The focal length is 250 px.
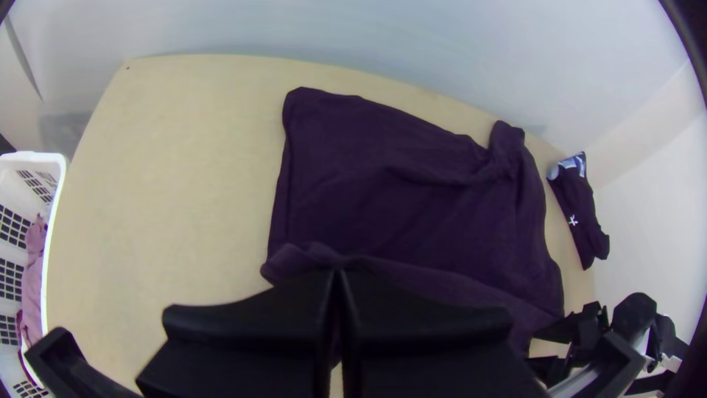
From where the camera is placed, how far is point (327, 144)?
1.063 ft

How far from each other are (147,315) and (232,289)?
11.1cm

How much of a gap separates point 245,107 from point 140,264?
0.246 meters

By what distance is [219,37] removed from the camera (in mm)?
333

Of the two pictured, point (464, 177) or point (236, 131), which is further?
point (464, 177)

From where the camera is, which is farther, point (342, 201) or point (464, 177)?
point (464, 177)

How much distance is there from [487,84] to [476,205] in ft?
1.027

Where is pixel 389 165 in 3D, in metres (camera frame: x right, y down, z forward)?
(0.071, -0.050, 0.326)

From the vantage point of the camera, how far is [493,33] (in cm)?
32.4

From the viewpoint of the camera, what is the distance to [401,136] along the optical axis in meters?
0.362

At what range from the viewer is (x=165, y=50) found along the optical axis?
0.321 meters

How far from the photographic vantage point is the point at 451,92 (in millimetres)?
486

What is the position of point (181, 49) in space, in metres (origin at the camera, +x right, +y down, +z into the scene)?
(-0.276, -0.277, 0.330)

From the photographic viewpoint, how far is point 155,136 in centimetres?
27.4

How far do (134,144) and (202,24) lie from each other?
0.223 metres

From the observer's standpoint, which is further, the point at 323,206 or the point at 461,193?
the point at 461,193

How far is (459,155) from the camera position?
1.234 ft

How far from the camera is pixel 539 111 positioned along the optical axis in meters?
0.509

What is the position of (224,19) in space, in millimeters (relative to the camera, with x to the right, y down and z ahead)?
(-179, -296, 300)

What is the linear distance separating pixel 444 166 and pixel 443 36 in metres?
0.244

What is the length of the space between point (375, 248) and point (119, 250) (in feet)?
1.018
